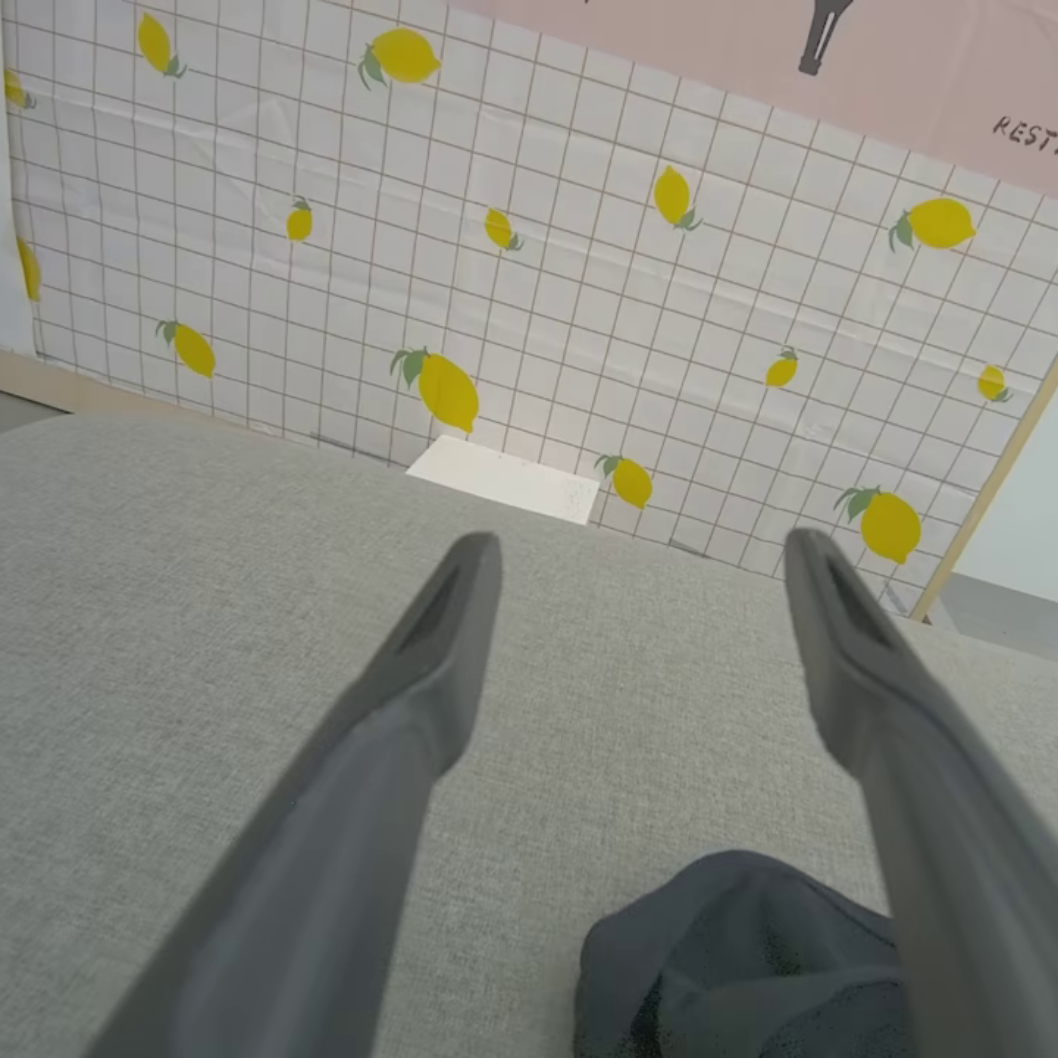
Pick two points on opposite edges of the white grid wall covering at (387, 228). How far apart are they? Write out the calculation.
Physical span ≈ 117.5 cm
Opposite edges: (10, 118), (1020, 413)
Span in the image = sqrt((1020 - 10)^2 + (413 - 118)^2) = 1052 px
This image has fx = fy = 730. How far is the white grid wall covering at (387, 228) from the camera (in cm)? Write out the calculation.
Distance = focal length * physical span / span in the image = 730 * 117.5 / 1052 = 81.5 cm
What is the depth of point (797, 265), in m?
0.756
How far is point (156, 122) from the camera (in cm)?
77.4
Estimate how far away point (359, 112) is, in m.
0.745
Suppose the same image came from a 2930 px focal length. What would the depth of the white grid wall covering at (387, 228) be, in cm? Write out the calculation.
Distance = focal length * physical span / span in the image = 2930 * 117.5 / 1052 = 327.3 cm
